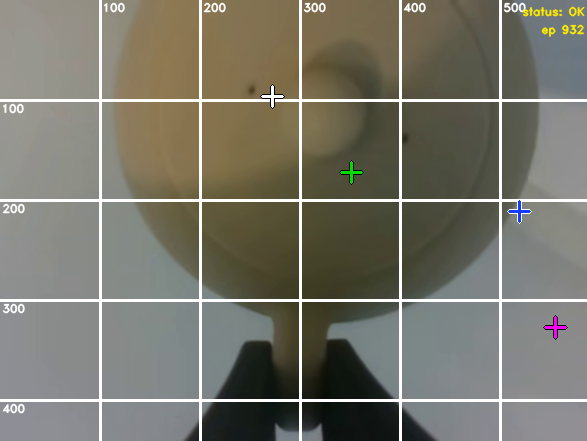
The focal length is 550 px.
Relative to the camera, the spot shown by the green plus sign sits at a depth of 4 inches.
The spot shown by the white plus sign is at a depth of 4 inches.
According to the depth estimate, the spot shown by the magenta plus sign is 11 inches from the camera.
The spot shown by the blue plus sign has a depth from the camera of 10 inches.
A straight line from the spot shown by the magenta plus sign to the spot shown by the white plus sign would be 9 inches long.
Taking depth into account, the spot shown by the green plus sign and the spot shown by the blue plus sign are 7 inches apart.
